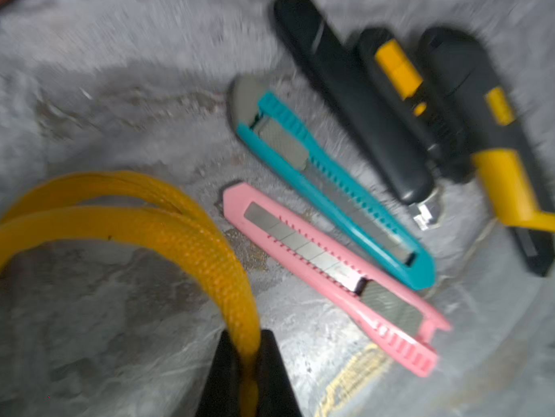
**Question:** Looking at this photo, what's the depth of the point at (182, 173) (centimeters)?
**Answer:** It's 15.6 centimeters away.

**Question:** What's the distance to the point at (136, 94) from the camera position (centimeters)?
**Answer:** 15.6 centimeters, roughly.

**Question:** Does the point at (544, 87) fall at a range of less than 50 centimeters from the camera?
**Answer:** Yes.

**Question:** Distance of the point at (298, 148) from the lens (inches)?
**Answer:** Looks like 6.0 inches.

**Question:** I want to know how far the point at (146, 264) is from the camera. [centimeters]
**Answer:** 15.0 centimeters.

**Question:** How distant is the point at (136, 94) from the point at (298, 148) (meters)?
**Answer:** Roughly 0.103 meters in a straight line.

